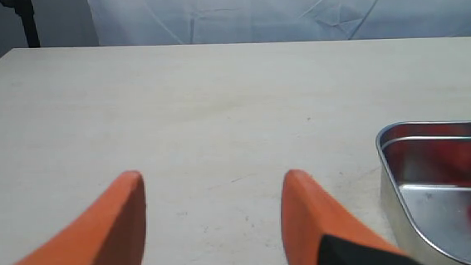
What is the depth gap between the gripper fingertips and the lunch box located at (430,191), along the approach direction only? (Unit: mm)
218 mm
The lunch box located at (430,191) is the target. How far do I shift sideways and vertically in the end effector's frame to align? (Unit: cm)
right by 20.0 cm, down by 14.2 cm
